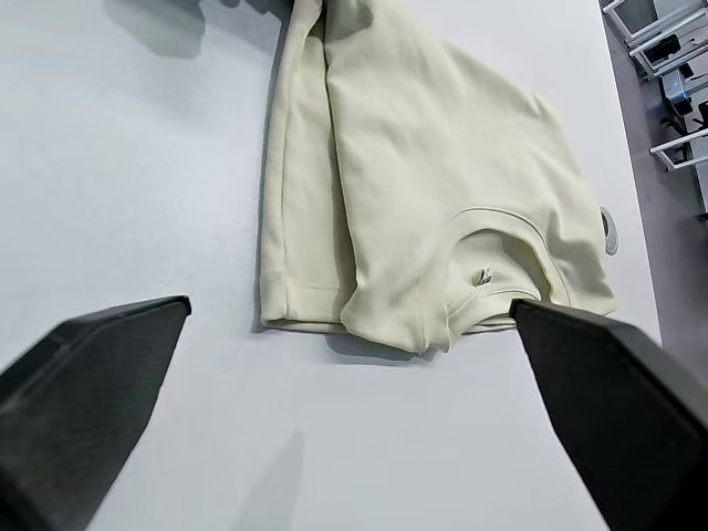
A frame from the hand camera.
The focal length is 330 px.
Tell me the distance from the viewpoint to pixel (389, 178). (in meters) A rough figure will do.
0.19 m
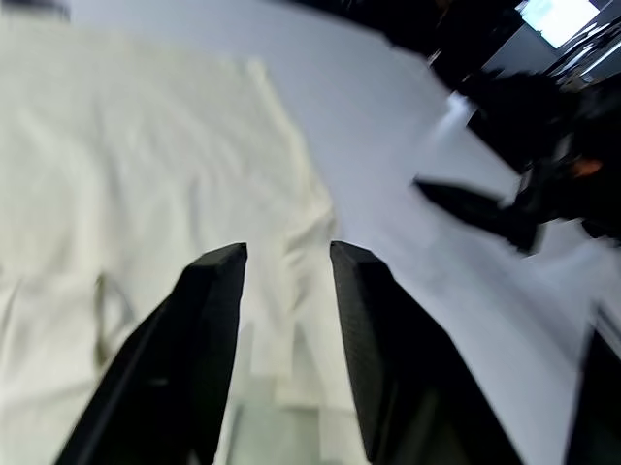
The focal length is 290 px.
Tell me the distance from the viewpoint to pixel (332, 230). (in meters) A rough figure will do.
0.28 m
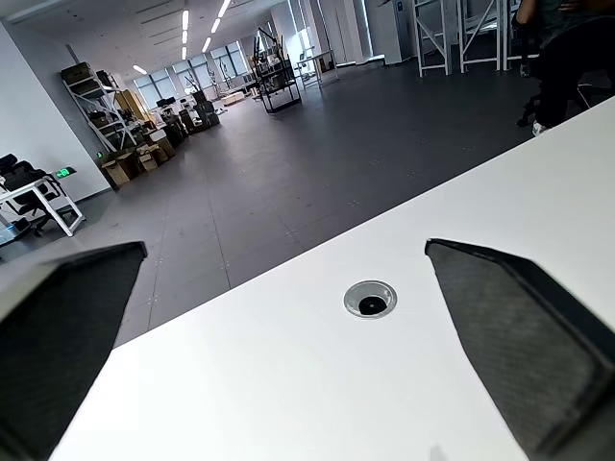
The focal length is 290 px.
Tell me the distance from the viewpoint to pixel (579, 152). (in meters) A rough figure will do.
0.49 m
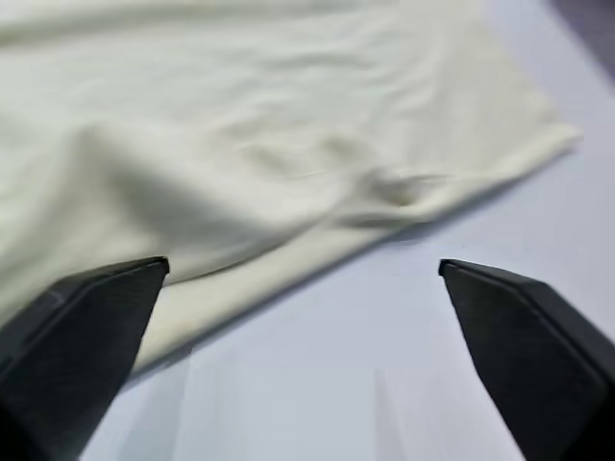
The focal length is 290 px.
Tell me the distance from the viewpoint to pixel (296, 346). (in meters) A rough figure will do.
0.14 m
